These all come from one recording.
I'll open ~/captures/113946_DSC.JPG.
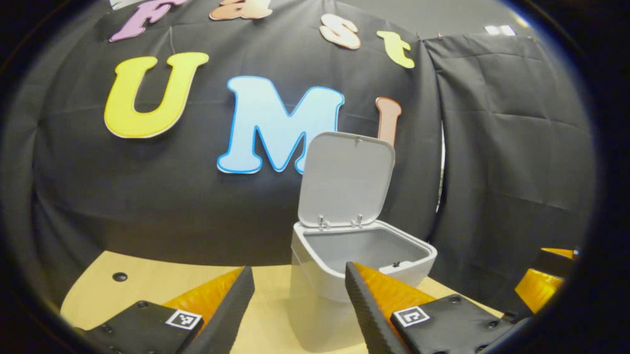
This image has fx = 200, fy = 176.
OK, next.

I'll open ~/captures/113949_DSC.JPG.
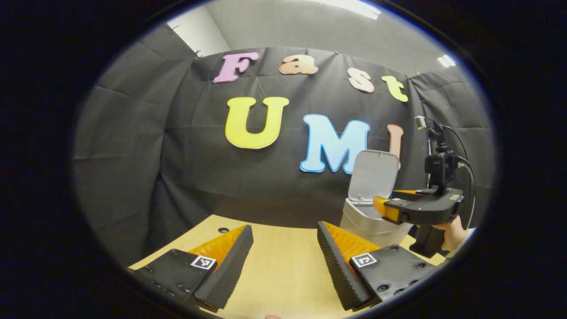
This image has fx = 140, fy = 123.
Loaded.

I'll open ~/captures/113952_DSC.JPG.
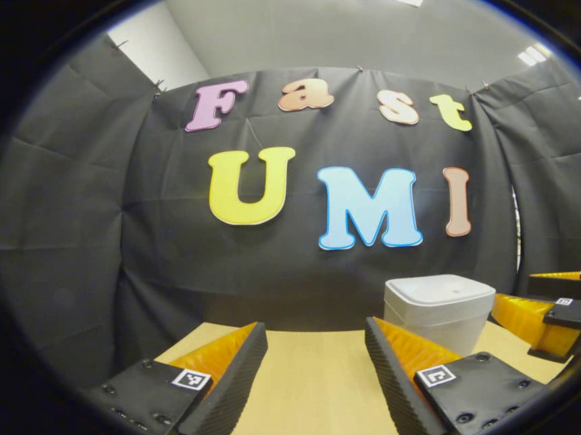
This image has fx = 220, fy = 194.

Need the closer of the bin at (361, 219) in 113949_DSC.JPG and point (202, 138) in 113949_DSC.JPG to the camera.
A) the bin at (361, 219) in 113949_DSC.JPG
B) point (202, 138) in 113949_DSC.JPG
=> A) the bin at (361, 219) in 113949_DSC.JPG
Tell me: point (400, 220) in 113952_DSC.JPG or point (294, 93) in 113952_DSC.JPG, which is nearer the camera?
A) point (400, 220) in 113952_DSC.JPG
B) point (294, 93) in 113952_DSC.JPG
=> A) point (400, 220) in 113952_DSC.JPG
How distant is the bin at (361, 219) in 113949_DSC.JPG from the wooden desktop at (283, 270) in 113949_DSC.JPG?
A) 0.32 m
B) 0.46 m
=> A) 0.32 m
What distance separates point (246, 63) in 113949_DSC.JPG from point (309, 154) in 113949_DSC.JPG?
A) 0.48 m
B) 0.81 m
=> B) 0.81 m
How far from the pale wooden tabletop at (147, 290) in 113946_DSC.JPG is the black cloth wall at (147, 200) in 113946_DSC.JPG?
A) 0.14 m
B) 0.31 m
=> B) 0.31 m
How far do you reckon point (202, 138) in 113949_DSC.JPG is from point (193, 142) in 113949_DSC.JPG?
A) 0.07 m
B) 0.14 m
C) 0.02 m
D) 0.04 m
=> A) 0.07 m
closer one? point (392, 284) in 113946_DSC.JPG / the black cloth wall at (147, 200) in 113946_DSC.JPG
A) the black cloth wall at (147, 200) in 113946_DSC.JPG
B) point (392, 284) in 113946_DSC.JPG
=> B) point (392, 284) in 113946_DSC.JPG
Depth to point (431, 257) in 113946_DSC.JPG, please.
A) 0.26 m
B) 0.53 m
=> A) 0.26 m
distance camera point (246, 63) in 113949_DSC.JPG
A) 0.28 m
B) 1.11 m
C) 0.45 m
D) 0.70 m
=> D) 0.70 m
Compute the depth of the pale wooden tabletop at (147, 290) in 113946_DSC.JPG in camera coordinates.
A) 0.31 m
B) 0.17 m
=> A) 0.31 m
